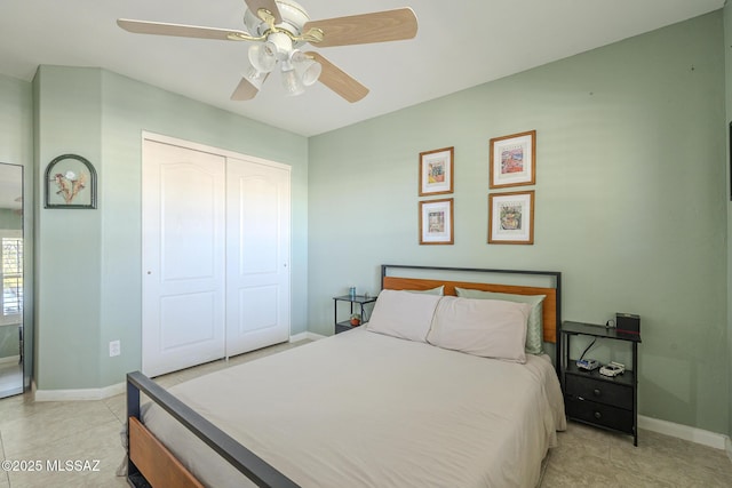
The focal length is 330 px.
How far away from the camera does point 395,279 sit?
3.42 m

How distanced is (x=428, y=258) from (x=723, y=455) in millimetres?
2264

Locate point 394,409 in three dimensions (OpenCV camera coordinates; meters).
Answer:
(0.13, 0.77, 1.54)

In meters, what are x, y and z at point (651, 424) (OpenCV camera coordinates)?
(1.89, 1.20, 2.21)

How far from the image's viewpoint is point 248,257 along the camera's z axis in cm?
380

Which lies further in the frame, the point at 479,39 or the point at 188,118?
the point at 188,118

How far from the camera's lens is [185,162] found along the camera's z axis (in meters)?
3.26

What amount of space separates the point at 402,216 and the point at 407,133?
0.86m

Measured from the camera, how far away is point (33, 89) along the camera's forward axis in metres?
2.81

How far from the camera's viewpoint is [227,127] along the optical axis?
357 centimetres

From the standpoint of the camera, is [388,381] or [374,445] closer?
[374,445]

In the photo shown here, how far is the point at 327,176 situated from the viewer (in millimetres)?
4191

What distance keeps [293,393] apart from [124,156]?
256cm

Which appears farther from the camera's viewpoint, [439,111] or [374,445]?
[439,111]

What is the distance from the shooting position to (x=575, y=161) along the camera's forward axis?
2479mm

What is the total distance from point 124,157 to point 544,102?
351 cm

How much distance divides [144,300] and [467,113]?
3361 millimetres

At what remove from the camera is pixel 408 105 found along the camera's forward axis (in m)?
3.39

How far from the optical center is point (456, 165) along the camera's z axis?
121 inches

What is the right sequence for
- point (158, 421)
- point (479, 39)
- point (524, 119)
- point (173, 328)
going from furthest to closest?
point (173, 328)
point (524, 119)
point (479, 39)
point (158, 421)

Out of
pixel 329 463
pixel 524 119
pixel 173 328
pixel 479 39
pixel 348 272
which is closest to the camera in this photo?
pixel 329 463

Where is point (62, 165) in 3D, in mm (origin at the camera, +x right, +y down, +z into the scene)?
(-2432, -632, 2666)

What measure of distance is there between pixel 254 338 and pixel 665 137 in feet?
13.3
